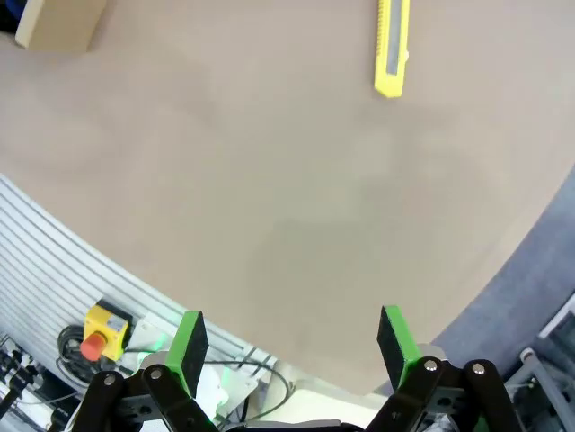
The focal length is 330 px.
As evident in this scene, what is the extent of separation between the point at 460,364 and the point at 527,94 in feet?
5.451

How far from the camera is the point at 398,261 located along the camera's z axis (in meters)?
0.312

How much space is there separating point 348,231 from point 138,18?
28.2cm

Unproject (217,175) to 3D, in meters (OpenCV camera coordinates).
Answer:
(-0.064, -0.044, 0.291)

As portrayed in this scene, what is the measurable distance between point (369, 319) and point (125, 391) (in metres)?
0.297

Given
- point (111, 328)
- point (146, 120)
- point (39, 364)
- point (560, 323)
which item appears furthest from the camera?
point (560, 323)

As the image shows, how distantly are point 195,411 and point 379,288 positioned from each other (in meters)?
0.276

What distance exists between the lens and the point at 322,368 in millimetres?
374

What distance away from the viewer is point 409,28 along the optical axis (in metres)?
0.229

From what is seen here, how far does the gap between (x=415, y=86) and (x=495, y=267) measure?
21.6 centimetres

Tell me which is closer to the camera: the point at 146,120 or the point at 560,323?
the point at 146,120

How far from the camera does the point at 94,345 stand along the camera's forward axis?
1.477ft

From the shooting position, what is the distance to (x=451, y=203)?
28.6 cm

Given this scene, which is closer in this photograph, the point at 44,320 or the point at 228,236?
the point at 228,236

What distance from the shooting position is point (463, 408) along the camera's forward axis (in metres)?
0.083

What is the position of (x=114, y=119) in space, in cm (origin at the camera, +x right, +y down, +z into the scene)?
(-16.8, -10.0, 27.5)

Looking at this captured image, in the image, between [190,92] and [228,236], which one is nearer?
[190,92]

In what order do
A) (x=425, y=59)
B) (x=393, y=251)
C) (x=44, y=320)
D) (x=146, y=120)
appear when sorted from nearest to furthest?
(x=425, y=59) → (x=146, y=120) → (x=393, y=251) → (x=44, y=320)

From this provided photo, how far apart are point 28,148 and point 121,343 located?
0.372 metres

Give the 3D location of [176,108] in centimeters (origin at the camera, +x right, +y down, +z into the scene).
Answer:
(-10.0, -10.2, 26.9)

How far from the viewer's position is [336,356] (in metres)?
0.366

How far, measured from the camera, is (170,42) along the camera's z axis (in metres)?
0.245

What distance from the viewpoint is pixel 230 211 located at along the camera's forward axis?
30.3cm
